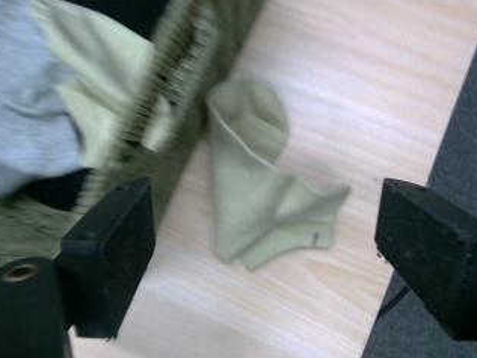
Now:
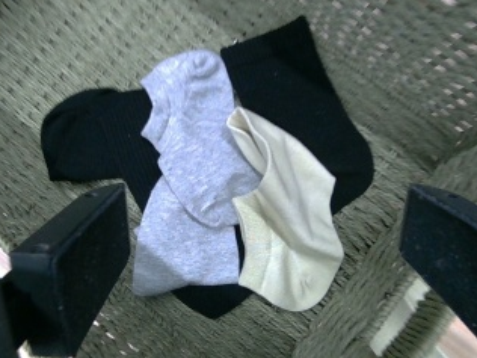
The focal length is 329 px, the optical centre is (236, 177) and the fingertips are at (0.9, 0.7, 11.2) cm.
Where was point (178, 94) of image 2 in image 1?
out of view
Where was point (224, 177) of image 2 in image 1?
[40, 67]
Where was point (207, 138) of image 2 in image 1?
[18, 37]
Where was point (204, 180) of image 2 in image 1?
[19, 73]
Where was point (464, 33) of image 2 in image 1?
out of view
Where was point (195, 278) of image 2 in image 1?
[36, 169]
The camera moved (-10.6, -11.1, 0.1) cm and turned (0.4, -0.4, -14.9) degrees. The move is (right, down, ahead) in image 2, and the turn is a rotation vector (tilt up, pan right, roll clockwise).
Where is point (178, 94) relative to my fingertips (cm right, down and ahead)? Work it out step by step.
Same point in image 1: out of view, so can't triangulate
Estimated depth ≈ 24.4 cm
Right of the camera = (x − centre x) × depth / focal length = (178 − 236) × 24.4 / 329 = -4.3 cm
Down from the camera = (y − centre y) × depth / focal length = (94 − 177) × 24.4 / 329 = -6.2 cm
From the fingertips = (right, down, depth) − fingertips = (-4.3, -6.2, 24.4) − (0.9, 0.7, 11.2) = (-5.2, -6.9, 13.2) cm
Between the fingers? no
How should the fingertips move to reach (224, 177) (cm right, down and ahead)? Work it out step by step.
Same point in image 1: (40, 67)
Lens distortion: small
Corrected for the turn = (40, 67) rotated by (-0.4, 0.4, 14.9) degrees = (78, 24)
Shift in y = 24 − 177 = -153 px
Pixels from centre = 24 − 177 = -153 px
Depth = (focal length × move down − pixels from centre × move ahead) / shift = (329 × (-11.1) − (-153) × 0.1) / (-153) = (-3651.9 − (-15.3)) / (-153) = -3636.6 / (-153) = 23.8 cm
Right of the camera = (x − centre x) × depth / focal length = (224 − 236) × 23.8 / 329 = -0.9 cm
Down from the camera = (y − centre y) × depth / focal length = (177 − 177) × 23.8 / 329 = 0.0 cm
From the fingertips = (right, down, depth) − fingertips = (-0.9, 0.0, 23.8) − (0.9, 0.7, 11.2) = (-1.8, -0.7, 12.6) cm
Between the fingers? no
